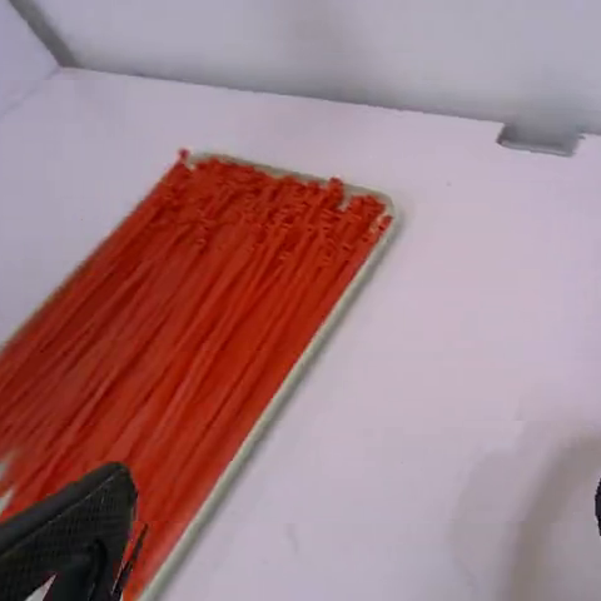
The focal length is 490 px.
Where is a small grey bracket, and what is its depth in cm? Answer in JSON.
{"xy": [547, 140], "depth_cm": 41.7}
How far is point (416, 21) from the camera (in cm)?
43.0
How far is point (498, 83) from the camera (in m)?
0.435
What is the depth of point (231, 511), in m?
0.296
